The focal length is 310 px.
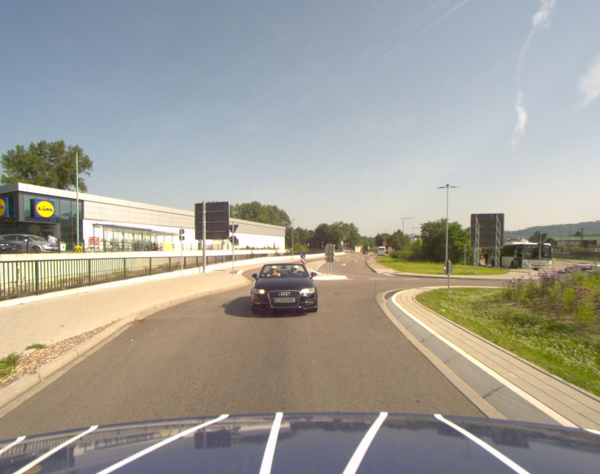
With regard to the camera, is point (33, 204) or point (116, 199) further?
point (116, 199)

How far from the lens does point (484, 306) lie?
32.6 feet

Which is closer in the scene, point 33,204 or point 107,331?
point 107,331

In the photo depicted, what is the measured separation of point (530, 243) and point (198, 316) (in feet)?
137

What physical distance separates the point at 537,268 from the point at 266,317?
120 ft

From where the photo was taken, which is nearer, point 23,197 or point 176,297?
point 176,297

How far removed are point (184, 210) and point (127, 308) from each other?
45535 millimetres

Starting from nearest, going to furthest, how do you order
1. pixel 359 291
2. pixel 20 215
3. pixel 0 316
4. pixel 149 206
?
1. pixel 0 316
2. pixel 359 291
3. pixel 20 215
4. pixel 149 206

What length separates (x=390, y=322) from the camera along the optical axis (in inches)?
301

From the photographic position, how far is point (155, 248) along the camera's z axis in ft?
112

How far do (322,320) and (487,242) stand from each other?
32.1 metres

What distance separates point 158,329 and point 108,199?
38333 millimetres

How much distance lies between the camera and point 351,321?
786 centimetres

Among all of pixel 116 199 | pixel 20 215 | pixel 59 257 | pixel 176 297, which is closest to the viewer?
pixel 176 297

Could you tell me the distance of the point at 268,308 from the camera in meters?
7.35

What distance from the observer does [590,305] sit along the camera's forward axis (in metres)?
6.96

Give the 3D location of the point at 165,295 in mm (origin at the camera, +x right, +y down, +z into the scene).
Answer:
(-5476, 2361, 11943)

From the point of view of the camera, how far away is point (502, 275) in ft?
94.0

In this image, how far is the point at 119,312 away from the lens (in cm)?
844

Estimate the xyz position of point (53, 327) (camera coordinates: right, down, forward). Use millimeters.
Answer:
(-5753, 2094, 6647)

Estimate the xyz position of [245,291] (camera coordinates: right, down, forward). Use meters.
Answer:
(-2.73, 2.67, 14.87)

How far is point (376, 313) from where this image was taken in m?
9.07

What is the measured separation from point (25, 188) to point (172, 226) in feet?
69.2
